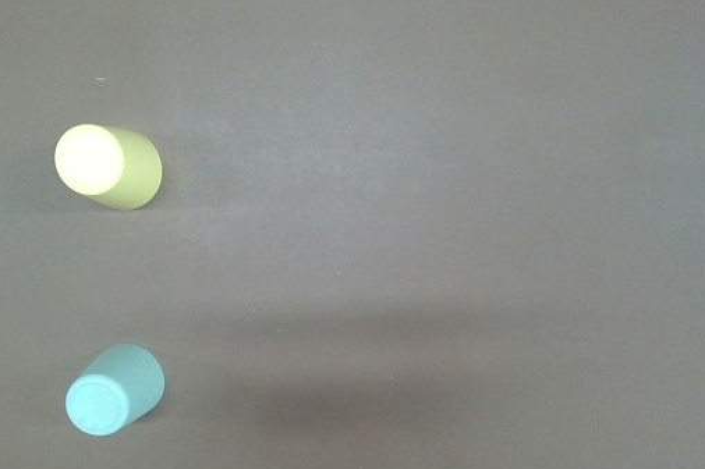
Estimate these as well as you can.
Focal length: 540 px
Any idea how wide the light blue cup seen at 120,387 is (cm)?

About 6.3 centimetres.

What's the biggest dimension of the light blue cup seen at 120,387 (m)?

It comes to about 0.098 metres.

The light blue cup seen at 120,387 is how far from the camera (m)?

It's roughly 0.466 metres from the lens.

